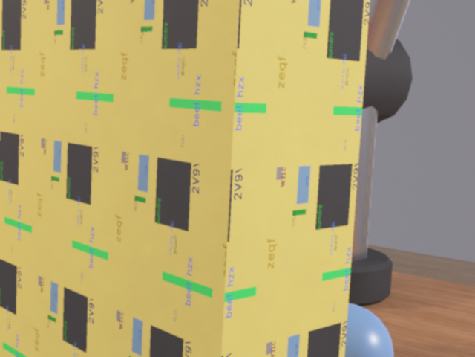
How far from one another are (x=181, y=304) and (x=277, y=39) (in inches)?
3.16

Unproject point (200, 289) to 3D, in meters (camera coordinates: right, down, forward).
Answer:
(-0.010, 0.031, 0.209)

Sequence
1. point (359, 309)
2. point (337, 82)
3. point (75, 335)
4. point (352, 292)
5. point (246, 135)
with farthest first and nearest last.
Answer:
1. point (352, 292)
2. point (359, 309)
3. point (75, 335)
4. point (337, 82)
5. point (246, 135)

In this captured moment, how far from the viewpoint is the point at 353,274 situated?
0.620 metres

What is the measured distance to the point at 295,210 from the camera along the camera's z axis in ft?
0.713

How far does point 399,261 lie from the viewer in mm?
4752

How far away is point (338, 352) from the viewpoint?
0.788 ft

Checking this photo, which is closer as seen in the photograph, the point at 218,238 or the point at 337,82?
the point at 218,238

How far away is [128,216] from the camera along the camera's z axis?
0.765ft

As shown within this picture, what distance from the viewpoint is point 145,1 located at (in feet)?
0.727

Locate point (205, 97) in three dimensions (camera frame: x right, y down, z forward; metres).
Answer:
(-0.009, -0.022, 0.204)

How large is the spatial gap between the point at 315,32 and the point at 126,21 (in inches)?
2.33

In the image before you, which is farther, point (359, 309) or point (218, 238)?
point (359, 309)

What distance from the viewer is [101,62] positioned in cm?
24.0

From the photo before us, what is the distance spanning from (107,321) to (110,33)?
0.093 m

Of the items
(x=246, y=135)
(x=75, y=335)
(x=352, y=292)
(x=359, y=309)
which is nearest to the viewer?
(x=246, y=135)

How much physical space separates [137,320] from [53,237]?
0.055 m

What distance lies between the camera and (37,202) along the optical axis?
27.5cm

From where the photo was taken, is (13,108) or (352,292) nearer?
(13,108)

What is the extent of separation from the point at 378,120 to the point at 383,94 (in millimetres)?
48

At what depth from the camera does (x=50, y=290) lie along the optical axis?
0.271 meters

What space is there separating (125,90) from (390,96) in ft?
1.462

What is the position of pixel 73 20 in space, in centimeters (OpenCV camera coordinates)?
(-5.6, -5.4, 25.1)
